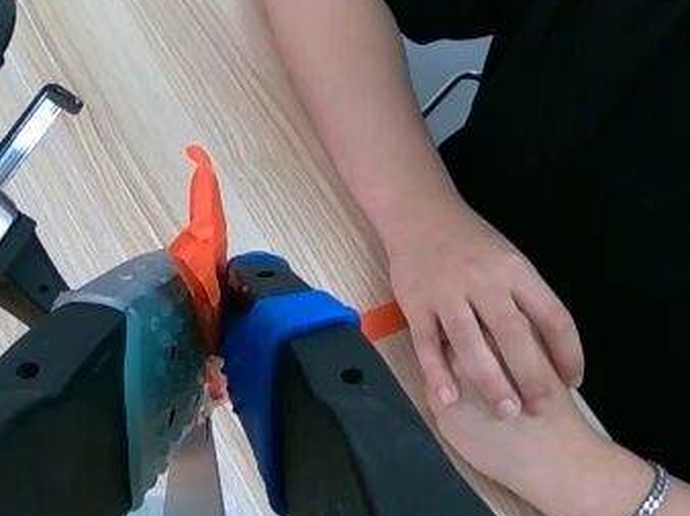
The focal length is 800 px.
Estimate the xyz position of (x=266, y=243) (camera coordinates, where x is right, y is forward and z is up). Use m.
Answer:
(-0.051, 0.508, 0.009)

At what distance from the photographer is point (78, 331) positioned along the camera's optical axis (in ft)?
0.31

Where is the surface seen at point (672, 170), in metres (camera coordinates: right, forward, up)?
(0.208, 0.524, 0.056)

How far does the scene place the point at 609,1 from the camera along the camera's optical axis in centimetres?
52.1

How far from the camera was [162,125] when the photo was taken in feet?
1.73

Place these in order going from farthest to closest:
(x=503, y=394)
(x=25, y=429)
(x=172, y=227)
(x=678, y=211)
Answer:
(x=678, y=211)
(x=172, y=227)
(x=503, y=394)
(x=25, y=429)

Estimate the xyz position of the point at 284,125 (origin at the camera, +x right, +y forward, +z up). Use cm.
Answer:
(-4.4, 57.3, 9.5)

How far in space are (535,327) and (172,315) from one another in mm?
366

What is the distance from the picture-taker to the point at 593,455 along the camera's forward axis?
44.9 cm

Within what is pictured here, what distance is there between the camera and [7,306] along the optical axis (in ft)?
0.79

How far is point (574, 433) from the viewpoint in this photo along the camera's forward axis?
452 mm

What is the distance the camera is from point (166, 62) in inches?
22.08

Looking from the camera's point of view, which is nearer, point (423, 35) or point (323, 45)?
point (323, 45)

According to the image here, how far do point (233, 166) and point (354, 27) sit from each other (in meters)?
0.13

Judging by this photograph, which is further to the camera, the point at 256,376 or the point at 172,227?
the point at 172,227

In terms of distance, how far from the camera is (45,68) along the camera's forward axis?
0.51 meters

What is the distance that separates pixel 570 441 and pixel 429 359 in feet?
0.29

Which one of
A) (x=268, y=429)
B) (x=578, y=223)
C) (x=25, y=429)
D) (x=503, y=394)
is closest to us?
(x=25, y=429)

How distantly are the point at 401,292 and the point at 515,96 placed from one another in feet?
0.62

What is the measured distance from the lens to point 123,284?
10.8 cm

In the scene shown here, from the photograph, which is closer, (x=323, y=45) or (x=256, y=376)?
(x=256, y=376)

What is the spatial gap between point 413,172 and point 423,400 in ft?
0.48
